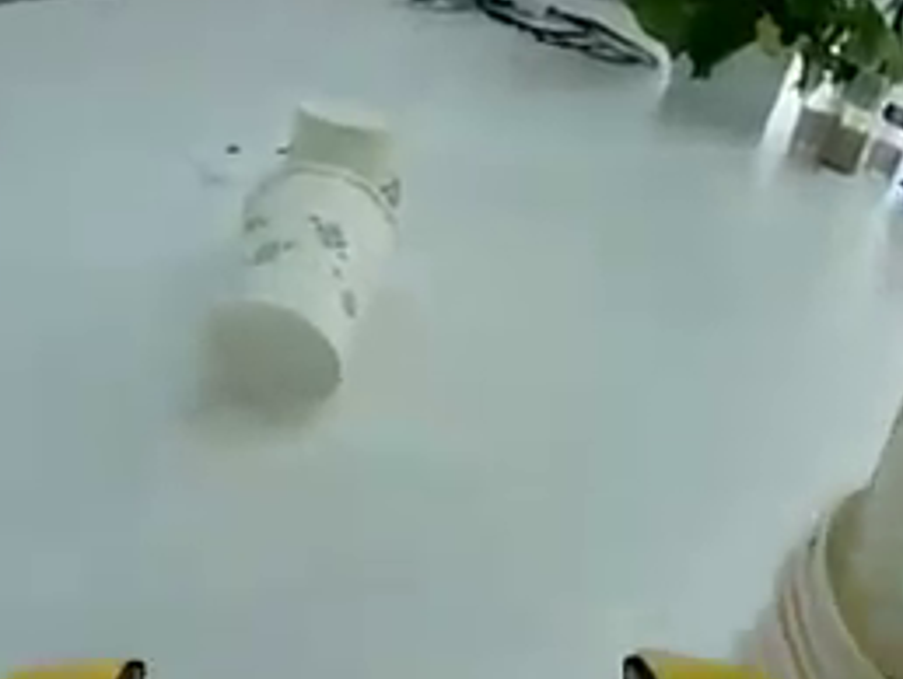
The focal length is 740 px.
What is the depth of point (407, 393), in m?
0.313
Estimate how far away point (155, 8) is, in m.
0.847
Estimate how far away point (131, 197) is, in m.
0.423
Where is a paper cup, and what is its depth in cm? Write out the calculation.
Position in the image: (313, 225)
Edges: (253, 401), (337, 171)
Apparent size = sqrt((337 - 253)^2 + (401 - 171)^2) = 245 px
Physical size ≈ 10.4 cm
Depth = focal length * physical size / apparent size = 740 * 10.4 / 245 = 31.4 cm
